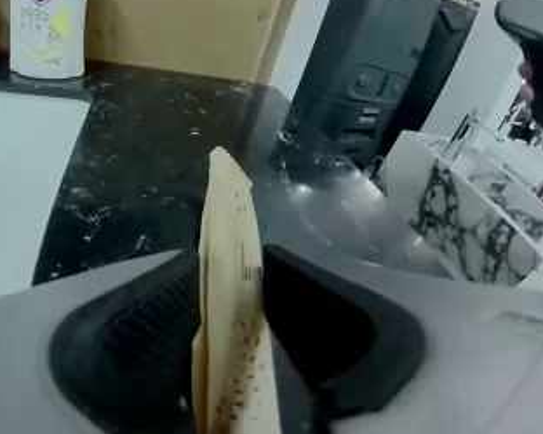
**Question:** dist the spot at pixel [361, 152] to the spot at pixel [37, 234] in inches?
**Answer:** 47.8

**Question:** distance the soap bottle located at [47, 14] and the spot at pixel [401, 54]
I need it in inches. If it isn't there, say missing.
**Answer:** 42.5

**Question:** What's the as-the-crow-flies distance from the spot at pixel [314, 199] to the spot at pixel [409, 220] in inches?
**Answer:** 22.3

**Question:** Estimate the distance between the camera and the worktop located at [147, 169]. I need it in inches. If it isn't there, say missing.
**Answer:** 7.4

